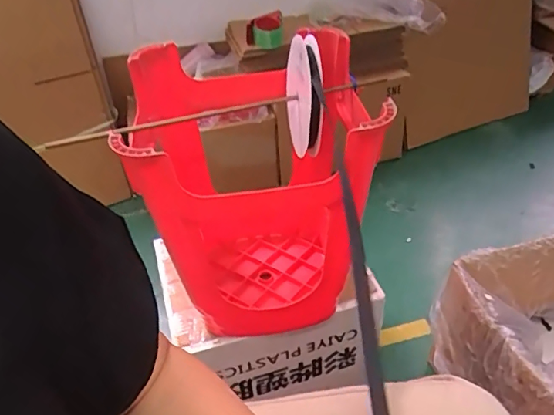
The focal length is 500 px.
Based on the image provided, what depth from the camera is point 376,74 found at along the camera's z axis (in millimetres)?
1912

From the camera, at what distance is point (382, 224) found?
1.70 meters

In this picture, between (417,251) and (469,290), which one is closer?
(469,290)

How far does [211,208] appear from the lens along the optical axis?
654 millimetres

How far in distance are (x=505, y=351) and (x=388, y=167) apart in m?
1.05

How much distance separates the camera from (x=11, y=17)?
143.8cm

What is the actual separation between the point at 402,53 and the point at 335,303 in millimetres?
1148

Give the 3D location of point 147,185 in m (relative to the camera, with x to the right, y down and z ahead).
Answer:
(-0.165, -0.028, 0.643)

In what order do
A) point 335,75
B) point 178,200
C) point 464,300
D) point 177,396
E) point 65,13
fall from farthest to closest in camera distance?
point 65,13 > point 464,300 > point 335,75 > point 178,200 > point 177,396

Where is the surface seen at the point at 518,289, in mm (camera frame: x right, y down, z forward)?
(509, 174, 1060)

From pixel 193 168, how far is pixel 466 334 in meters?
0.61

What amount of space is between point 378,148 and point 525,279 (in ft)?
1.89

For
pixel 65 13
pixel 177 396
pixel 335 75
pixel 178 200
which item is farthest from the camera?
pixel 65 13

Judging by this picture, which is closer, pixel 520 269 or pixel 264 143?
pixel 520 269

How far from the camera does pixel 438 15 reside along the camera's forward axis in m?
1.62

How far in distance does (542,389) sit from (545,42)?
1.76 meters

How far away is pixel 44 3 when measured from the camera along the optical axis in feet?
4.84

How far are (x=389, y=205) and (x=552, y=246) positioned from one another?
69.2 centimetres

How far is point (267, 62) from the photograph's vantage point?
146.2 centimetres

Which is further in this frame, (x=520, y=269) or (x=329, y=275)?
(x=520, y=269)

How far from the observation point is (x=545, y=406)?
2.580 ft

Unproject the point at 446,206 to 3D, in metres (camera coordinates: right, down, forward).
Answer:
(0.567, -0.004, 1.681)

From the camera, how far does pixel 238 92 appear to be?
2.993 ft
